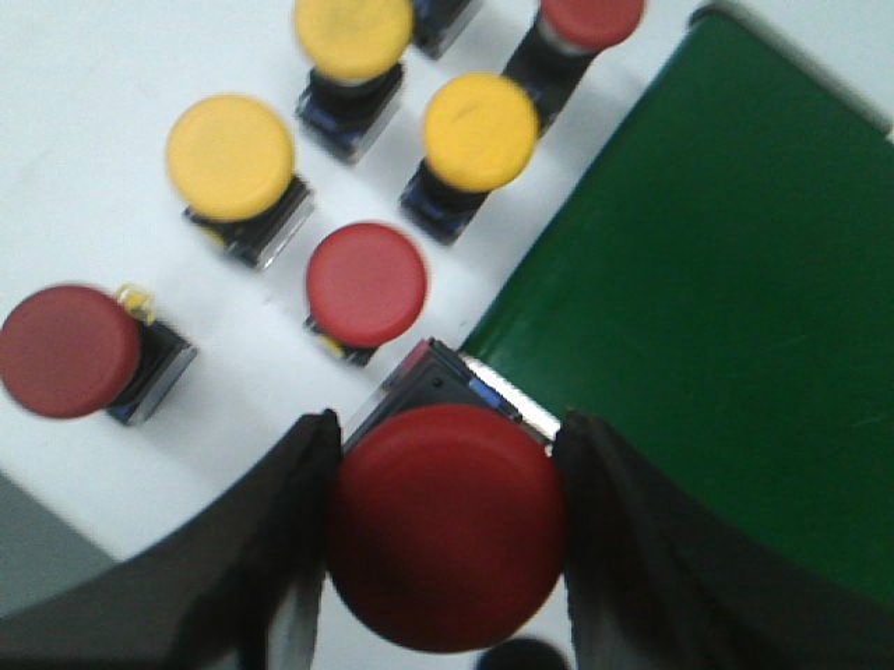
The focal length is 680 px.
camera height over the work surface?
28.4 cm
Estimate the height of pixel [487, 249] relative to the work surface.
0.0 cm
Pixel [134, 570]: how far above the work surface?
20.7 cm
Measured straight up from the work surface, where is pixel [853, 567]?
6.6 cm
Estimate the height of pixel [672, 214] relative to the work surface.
6.8 cm
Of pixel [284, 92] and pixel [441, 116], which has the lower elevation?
Pixel [284, 92]
